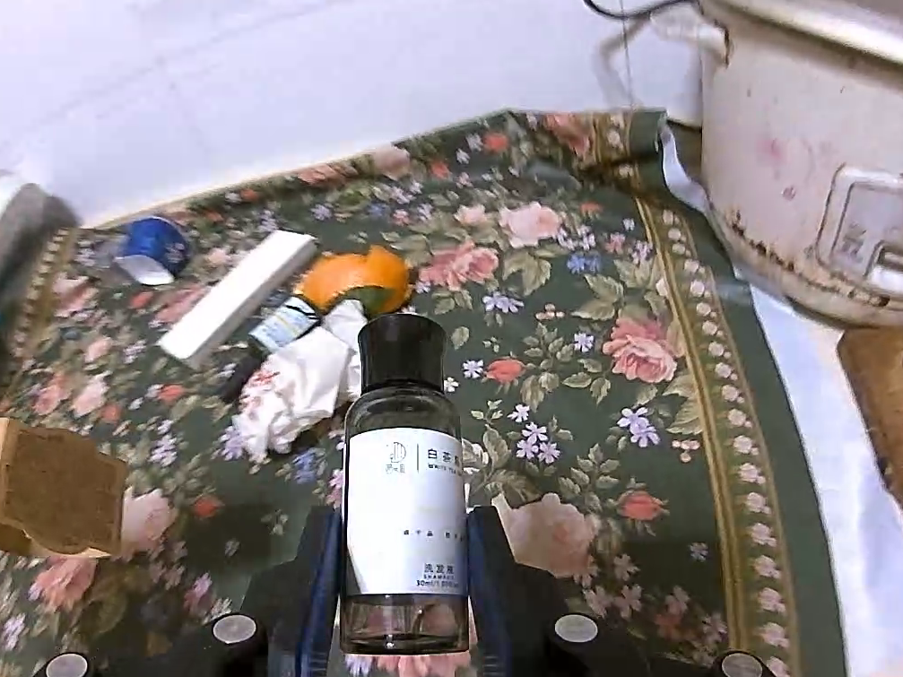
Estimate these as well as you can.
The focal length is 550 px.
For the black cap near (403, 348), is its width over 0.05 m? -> Nope
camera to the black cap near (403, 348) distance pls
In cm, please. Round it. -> Around 13 cm
